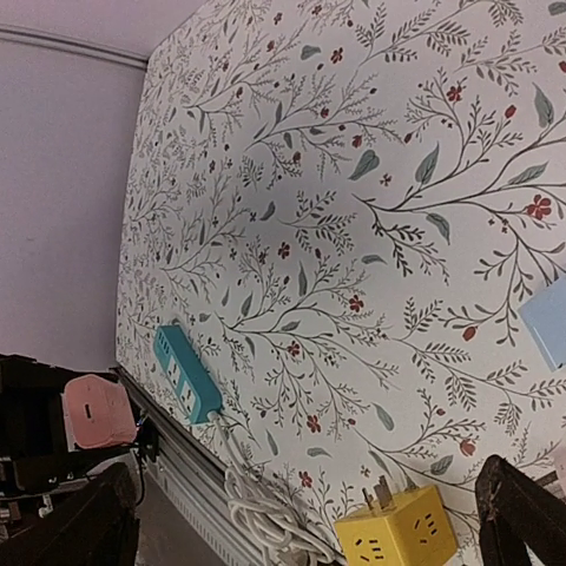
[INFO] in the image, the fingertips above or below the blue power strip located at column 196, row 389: below
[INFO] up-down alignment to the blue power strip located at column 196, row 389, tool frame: down 23.1 centimetres
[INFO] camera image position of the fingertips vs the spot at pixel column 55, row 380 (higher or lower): lower
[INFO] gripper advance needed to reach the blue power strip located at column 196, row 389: 31.1 centimetres
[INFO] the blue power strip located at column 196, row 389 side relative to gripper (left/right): left
